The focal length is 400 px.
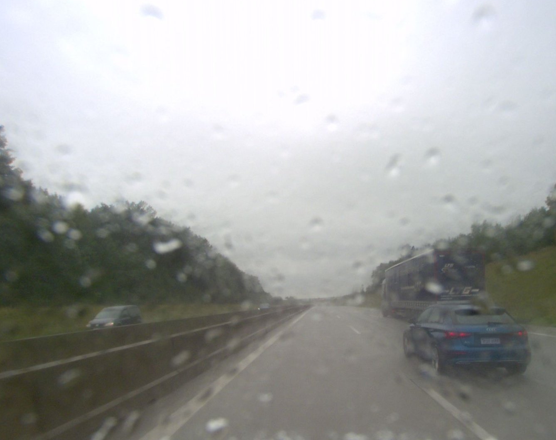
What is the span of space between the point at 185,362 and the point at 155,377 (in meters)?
1.79

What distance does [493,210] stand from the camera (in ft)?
54.8

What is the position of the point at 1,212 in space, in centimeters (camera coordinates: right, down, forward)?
(-3484, -30, 5597)

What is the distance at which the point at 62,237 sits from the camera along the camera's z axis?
192ft

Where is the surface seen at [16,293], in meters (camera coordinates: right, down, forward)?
(-31.37, 9.14, 51.02)

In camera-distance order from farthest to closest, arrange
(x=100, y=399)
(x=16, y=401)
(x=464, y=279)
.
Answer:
(x=464, y=279)
(x=100, y=399)
(x=16, y=401)

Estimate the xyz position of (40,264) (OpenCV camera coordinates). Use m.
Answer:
(-31.32, 6.29, 56.79)

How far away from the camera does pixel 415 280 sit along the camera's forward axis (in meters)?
18.8

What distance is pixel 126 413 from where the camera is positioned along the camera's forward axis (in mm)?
5106

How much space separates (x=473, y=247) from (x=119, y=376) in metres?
17.5

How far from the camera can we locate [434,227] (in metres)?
19.0

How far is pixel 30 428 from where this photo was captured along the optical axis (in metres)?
3.64

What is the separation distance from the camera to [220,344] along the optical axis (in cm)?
1055

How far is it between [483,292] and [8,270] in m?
51.7

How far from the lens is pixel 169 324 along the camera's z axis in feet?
49.1

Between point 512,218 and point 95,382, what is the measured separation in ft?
61.6

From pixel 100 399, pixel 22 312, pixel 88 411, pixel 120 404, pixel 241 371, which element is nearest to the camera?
pixel 88 411

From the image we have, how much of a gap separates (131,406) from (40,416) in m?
1.78

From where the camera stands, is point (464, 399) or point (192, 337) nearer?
point (464, 399)

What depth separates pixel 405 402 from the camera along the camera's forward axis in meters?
5.40

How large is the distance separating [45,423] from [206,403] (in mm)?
2428

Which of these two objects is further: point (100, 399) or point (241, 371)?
point (241, 371)

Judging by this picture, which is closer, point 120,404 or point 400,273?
point 120,404
